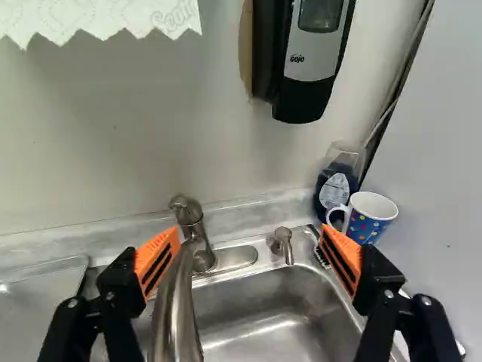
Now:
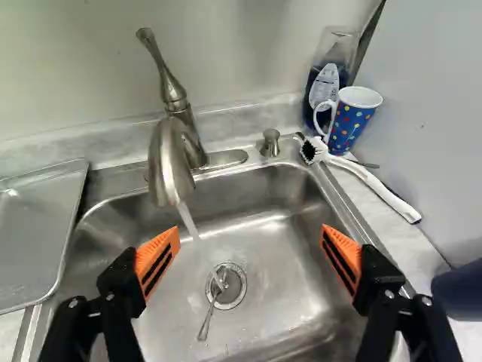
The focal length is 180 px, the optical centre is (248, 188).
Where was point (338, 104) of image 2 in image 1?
[351, 211]
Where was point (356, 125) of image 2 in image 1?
[374, 233]
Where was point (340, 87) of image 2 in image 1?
[351, 192]
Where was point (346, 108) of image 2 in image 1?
[361, 218]
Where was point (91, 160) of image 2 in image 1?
[92, 256]
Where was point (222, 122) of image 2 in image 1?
[232, 217]
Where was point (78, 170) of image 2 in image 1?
[77, 267]
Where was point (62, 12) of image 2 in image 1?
[89, 134]
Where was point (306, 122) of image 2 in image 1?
[317, 215]
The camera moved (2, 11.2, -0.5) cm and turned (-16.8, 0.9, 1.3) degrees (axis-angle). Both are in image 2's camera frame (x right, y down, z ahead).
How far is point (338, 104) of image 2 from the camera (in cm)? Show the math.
Same point in image 1: (351, 211)
Lens distortion: small
With the camera's turn undone = (351, 211) rotated by (16.8, -0.9, -1.3) degrees = (348, 156)
Shift in y = 156 − 104 = 52 px
Pixels from centre = 156 − 188 = -32 px
Depth = (focal length × move down − pixels from centre × move ahead) ÷ shift = (180 × 11.2 − (-32) × (-0.5)) ÷ 52 = (2016 − 16) ÷ 52 = 2000 ÷ 52 = 38.5 cm
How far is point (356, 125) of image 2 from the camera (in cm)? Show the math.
Same point in image 1: (374, 233)
Lens distortion: small
With the camera's turn undone = (374, 233) rotated by (16.8, -0.9, -1.3) degrees = (367, 176)
Shift in y = 176 − 125 = 51 px
Pixels from centre = 176 − 188 = -12 px
Depth = (focal length × move down − pixels from centre × move ahead) ÷ shift = (180 × 11.2 − (-12) × (-0.5)) ÷ 51 = (2016 − 6) ÷ 51 = 2010 ÷ 51 = 39.4 cm
